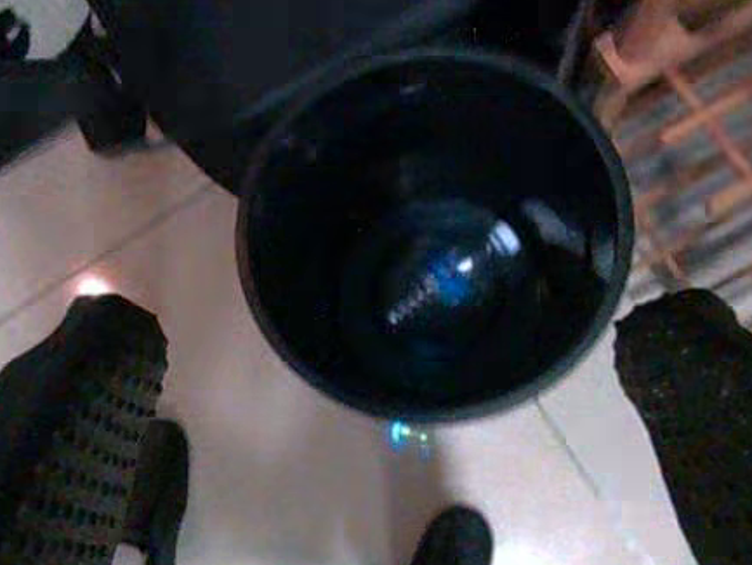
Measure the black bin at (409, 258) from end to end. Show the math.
Physical size ≈ 23.0 cm
Opposite edges: (297, 371), (570, 98)
Apparent size = √((570 - 297)² + (371 - 98)²) = 386 px
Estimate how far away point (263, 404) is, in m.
0.66
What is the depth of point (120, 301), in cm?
9.3
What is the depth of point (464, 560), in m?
0.56
